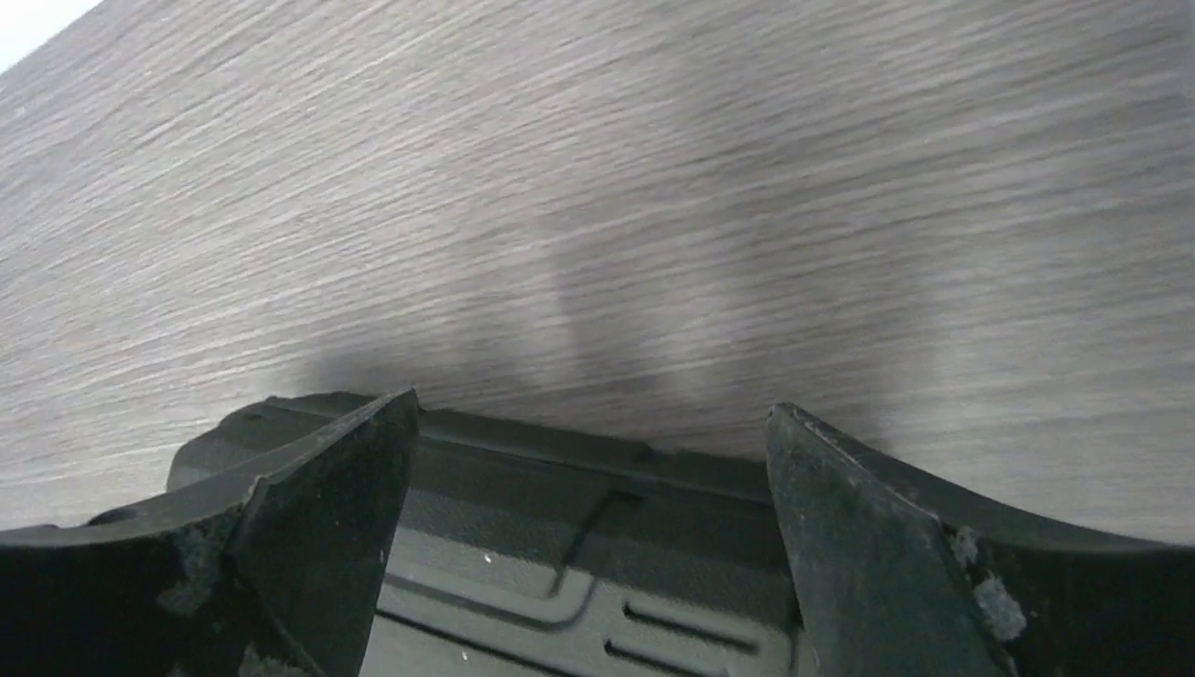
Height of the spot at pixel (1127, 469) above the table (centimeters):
0.0
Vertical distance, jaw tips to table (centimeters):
5.6
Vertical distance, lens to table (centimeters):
18.5
